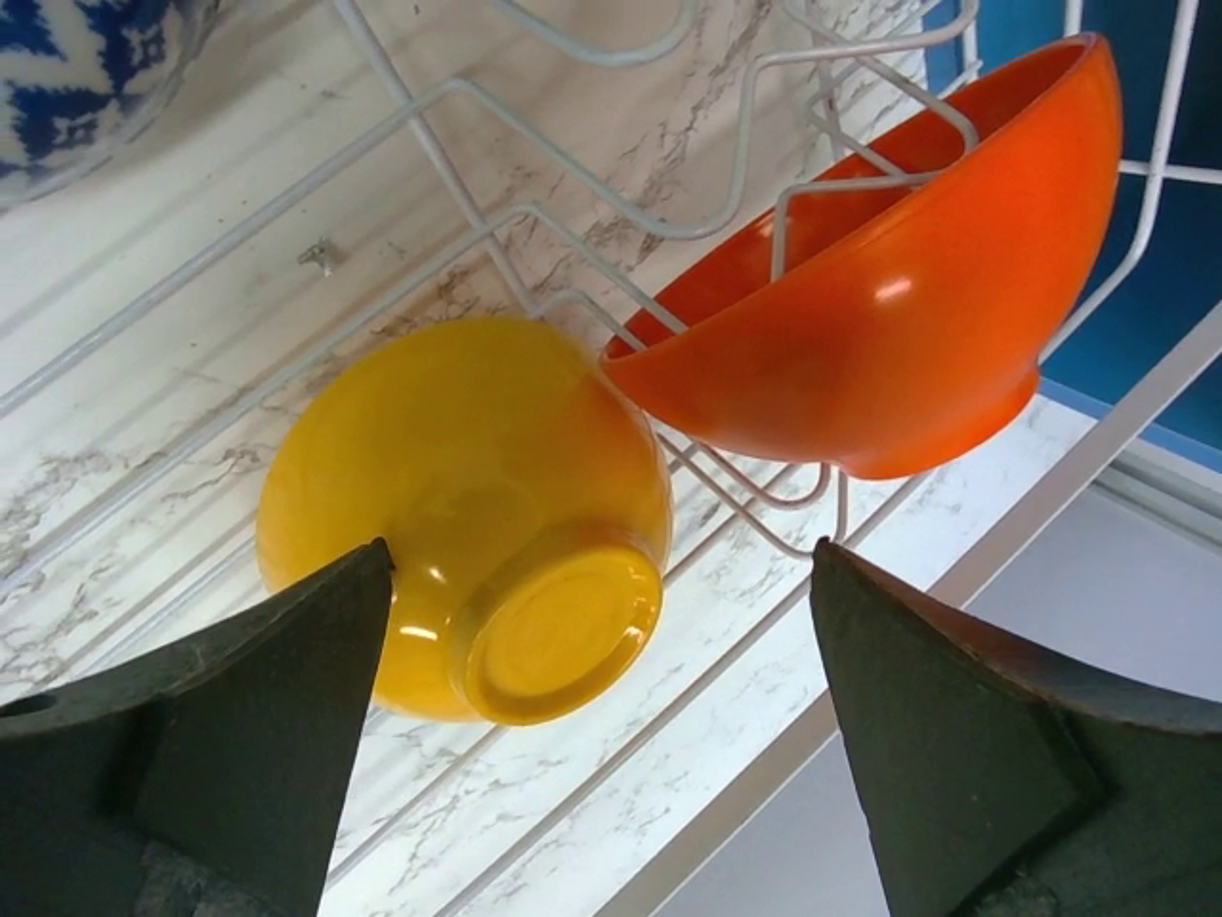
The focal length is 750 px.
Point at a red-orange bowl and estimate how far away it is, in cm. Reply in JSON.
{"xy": [888, 354], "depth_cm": 12.5}
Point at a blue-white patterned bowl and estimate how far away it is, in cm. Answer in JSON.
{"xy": [90, 67], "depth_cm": 9.3}
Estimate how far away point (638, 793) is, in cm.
40.4
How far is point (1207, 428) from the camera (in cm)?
27.8
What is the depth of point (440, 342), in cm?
17.5
